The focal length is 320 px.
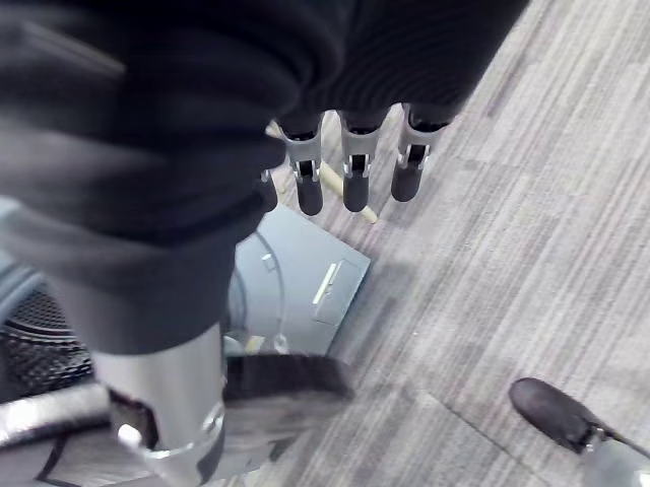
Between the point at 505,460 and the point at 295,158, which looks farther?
the point at 505,460

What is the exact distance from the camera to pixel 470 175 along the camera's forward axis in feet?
2.08

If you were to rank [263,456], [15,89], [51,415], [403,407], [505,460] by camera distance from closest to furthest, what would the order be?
[15,89], [51,415], [505,460], [403,407], [263,456]

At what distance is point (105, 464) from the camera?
13.9 centimetres

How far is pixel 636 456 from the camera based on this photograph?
14.44 inches

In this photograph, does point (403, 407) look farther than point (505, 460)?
Yes

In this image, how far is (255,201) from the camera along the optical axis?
65mm

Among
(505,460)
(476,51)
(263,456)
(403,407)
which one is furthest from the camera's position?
(263,456)

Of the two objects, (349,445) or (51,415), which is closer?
(51,415)

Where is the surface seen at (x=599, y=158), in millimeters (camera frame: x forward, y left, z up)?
(521, -473, 163)

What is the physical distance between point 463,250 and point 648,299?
0.25 m

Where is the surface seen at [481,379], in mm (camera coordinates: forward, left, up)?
(525, -281, -198)

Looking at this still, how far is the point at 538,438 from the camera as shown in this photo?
467 millimetres

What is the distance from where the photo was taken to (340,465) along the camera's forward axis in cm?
60.3

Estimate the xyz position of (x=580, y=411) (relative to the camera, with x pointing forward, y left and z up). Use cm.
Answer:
(43.0, -36.5, -20.7)

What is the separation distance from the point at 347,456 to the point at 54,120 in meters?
0.69

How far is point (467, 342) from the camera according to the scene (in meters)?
0.55

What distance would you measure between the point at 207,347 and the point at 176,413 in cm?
1.7

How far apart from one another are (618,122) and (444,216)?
30.1 centimetres

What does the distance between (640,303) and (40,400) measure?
0.66 meters

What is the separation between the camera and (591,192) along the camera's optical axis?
51.5 cm

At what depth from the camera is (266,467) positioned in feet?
2.27
